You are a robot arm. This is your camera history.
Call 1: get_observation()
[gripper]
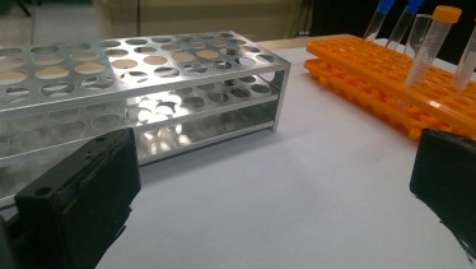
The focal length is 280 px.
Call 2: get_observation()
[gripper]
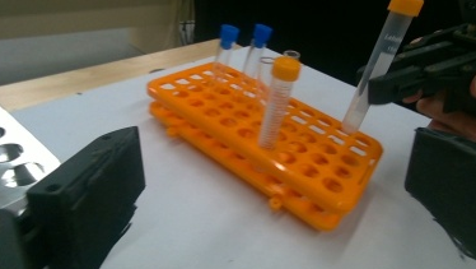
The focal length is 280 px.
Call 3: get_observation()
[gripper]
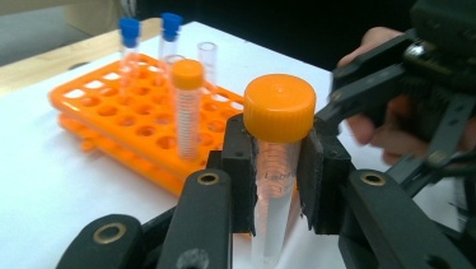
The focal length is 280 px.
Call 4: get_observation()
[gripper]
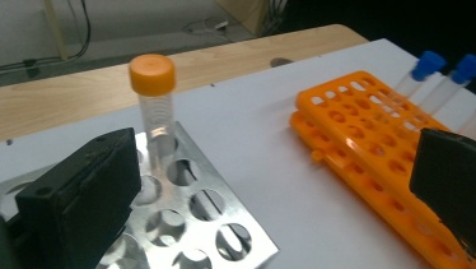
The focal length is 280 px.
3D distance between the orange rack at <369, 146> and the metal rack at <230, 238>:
16.5 cm
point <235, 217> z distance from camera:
14.3 cm
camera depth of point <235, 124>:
29.6 cm
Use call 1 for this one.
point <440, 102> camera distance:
27.3 cm
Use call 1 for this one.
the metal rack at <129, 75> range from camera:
19.5 cm
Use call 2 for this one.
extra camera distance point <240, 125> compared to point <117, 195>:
19.6 cm
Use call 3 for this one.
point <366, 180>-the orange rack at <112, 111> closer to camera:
point <366, 180>
